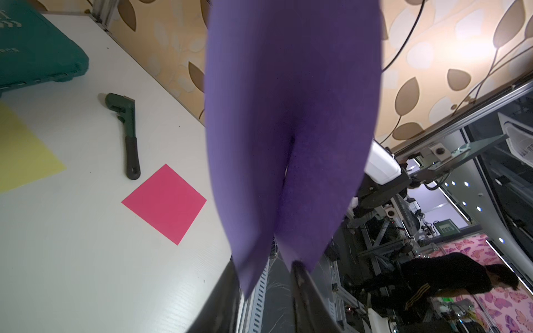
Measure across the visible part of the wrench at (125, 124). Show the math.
Physical size ~ 20.9 cm
Opposite edges: (117, 94), (140, 173)
Apparent size = sqrt((140 - 117)**2 + (173 - 94)**2) = 82 px
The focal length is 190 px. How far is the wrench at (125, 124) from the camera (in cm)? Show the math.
Depth = focal length * physical size / apparent size = 190 * 20.9 / 82 = 48.4 cm
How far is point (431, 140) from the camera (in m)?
0.648
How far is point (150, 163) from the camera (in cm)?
47.0
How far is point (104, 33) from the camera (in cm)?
56.9
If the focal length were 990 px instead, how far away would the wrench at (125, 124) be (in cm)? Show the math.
Depth = focal length * physical size / apparent size = 990 * 20.9 / 82 = 252.3 cm
